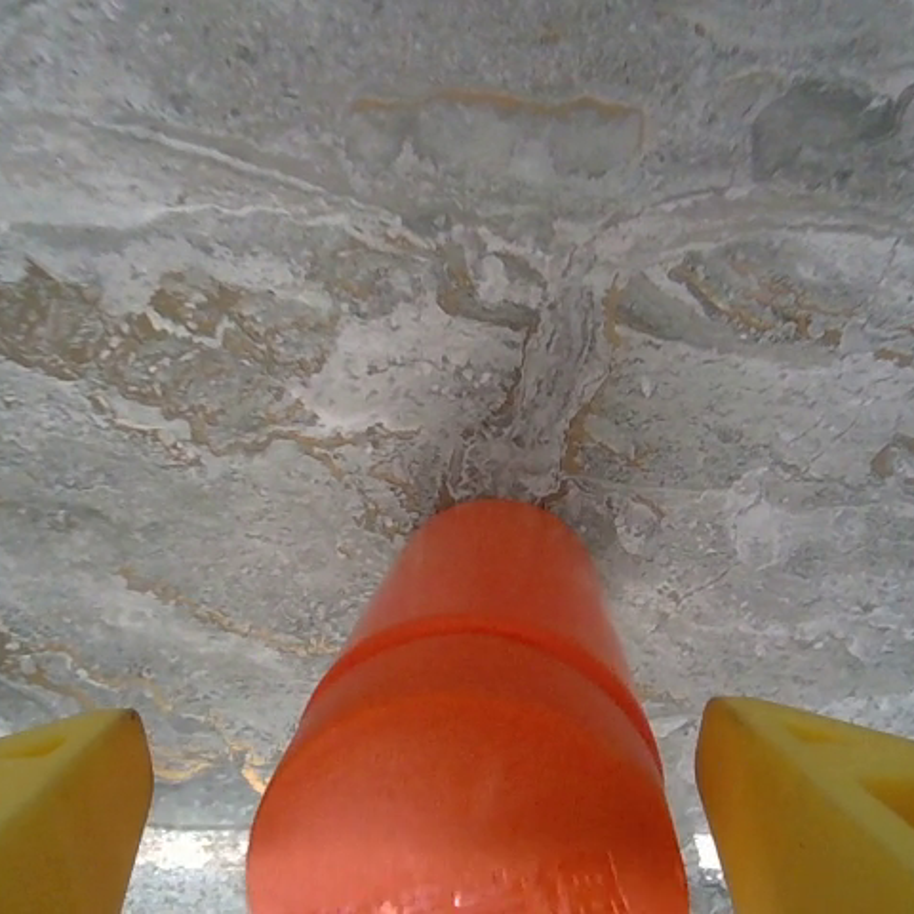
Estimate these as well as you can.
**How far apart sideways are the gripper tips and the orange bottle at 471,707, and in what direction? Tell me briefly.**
It's 0.5 centimetres to the right.

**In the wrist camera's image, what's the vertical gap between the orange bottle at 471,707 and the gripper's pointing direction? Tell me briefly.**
I'd say 1.4 centimetres up.

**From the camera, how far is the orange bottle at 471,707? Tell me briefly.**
The camera is 7.9 centimetres from the orange bottle at 471,707.

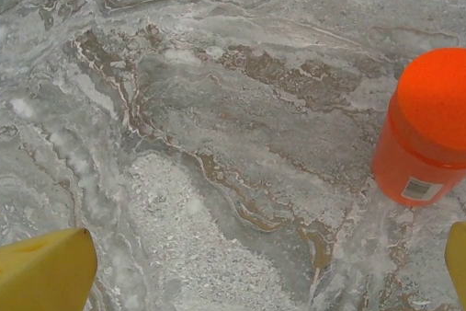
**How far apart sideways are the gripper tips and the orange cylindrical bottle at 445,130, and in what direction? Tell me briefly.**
It's 7.3 centimetres to the right.

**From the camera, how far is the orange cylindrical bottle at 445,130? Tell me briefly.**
The camera is 14.8 centimetres from the orange cylindrical bottle at 445,130.

